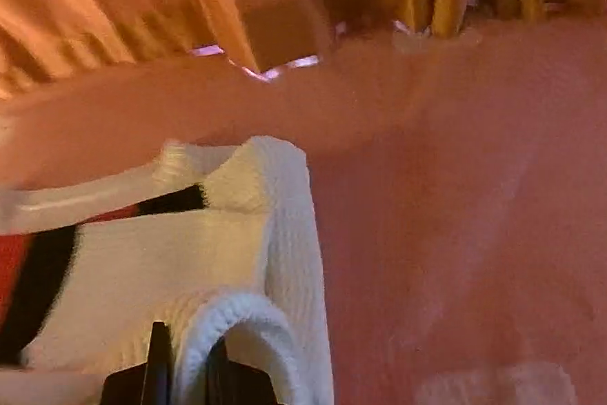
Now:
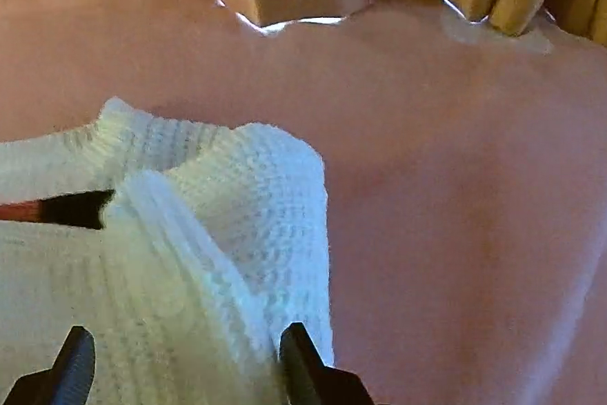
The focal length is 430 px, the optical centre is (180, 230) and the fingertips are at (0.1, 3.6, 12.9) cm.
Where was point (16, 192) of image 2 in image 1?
[117, 205]
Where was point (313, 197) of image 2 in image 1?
[300, 180]
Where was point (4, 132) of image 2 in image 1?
[93, 172]
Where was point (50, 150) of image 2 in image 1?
[132, 179]
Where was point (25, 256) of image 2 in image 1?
[133, 240]
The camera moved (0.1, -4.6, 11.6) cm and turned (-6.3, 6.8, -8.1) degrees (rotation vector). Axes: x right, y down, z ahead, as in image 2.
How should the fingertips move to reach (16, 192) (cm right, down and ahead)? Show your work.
Match in image 1: (117, 205)
Lens distortion: too large to triangulate
Depth by eye ≈ 23.5 cm
Right of the camera ≈ -9.4 cm
Down from the camera ≈ -2.2 cm
Offset = (right, down, depth) - fingertips = (-9.4, -2.2, 23.5) - (0.1, 3.6, 12.9) = (-9.5, -5.8, 10.6) cm
Between the fingers? no
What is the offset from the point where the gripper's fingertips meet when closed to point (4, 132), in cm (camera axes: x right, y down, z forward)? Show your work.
Match in image 1: (93, 172)
Lens distortion: too large to triangulate
Depth by eye ≈ 29.3 cm
Right of the camera ≈ -13.0 cm
Down from the camera ≈ -7.3 cm
Offset = (right, down, depth) - fingertips = (-13.0, -7.3, 29.3) - (0.1, 3.6, 12.9) = (-13.1, -10.9, 16.4) cm
Between the fingers? no
